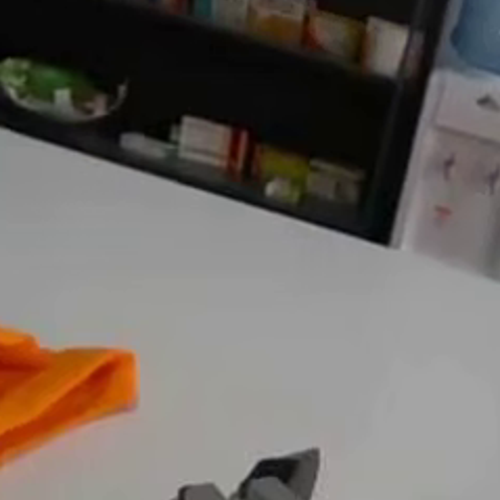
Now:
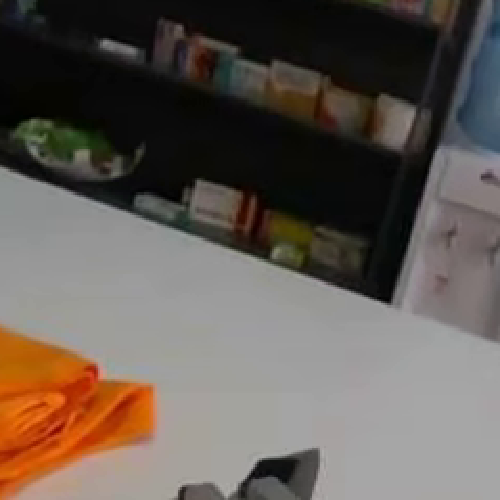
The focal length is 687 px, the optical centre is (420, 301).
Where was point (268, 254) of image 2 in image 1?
[262, 191]
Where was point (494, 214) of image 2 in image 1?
[493, 140]
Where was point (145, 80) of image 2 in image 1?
[120, 11]
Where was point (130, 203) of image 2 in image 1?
[115, 144]
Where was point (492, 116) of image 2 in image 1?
[488, 35]
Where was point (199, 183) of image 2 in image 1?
[187, 119]
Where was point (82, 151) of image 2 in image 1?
[62, 91]
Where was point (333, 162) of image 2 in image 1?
[324, 91]
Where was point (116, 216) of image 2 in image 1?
[103, 169]
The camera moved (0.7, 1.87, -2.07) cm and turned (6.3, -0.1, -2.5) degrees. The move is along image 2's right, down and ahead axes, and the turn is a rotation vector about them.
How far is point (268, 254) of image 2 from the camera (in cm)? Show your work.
In image 1: (262, 191)
Lens distortion: small
Without the rotation = (262, 191) rotated by (-6.3, 0.1, 2.5) degrees = (268, 261)
Parallax in y = 261 - 254 = 7 px, too small to triangulate
Depth by eye ≈ 187.0 cm
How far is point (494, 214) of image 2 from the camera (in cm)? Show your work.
In image 1: (493, 140)
Lens distortion: small
Without the rotation = (493, 140) rotated by (-6.3, 0.1, 2.5) degrees = (498, 221)
Parallax in y = 221 - 214 = 7 px, too small to triangulate
Depth by eye ≈ 157.7 cm
